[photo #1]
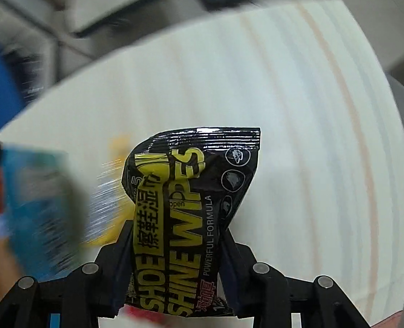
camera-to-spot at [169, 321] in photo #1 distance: 21.6 centimetres
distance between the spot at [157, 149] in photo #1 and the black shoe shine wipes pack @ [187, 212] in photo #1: 3.1 centimetres
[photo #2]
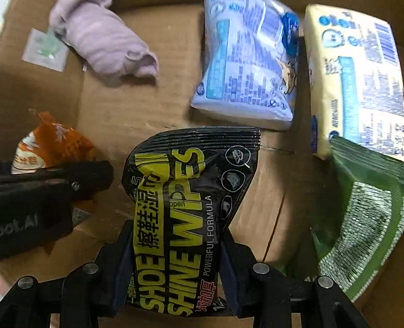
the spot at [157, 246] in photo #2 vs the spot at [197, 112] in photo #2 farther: the spot at [197, 112] in photo #2
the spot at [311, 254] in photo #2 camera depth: 11.6 centimetres
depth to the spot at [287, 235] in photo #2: 14.9 centimetres
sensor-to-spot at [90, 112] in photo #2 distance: 18.4 centimetres
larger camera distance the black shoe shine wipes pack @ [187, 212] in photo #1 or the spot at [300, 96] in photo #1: the spot at [300, 96] in photo #1
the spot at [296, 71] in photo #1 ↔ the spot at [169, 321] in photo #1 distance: 31.6 centimetres
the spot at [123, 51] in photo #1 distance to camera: 23.7 centimetres
